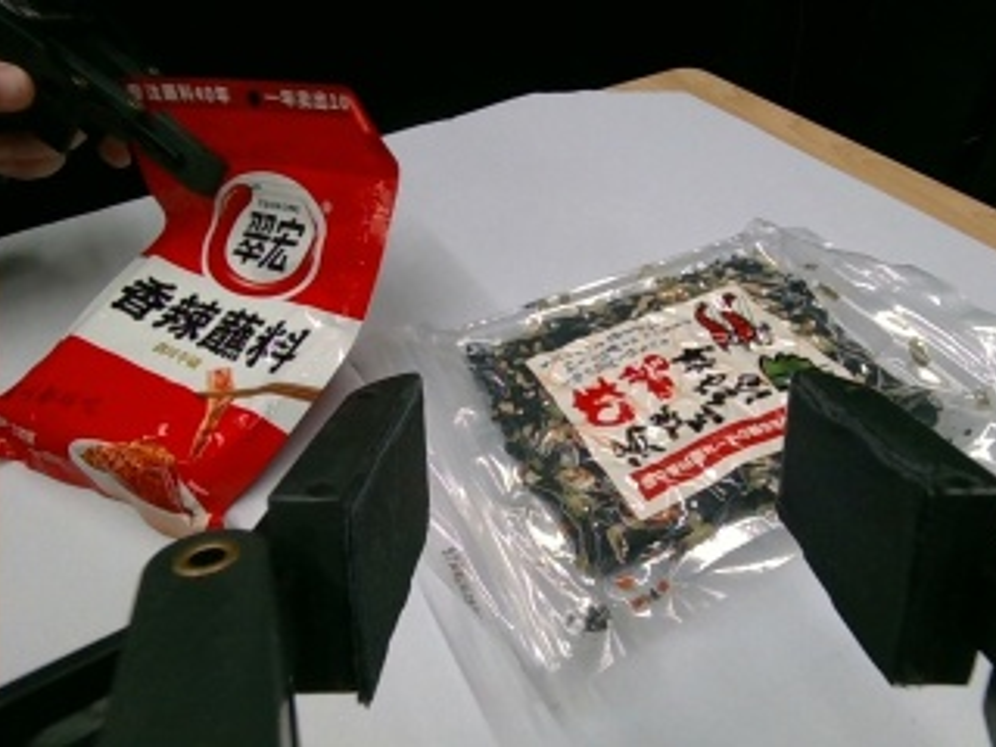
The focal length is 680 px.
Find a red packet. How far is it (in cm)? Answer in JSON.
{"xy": [203, 340], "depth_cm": 31.1}
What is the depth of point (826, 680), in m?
0.219
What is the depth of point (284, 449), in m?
0.297
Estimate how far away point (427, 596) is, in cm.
24.5
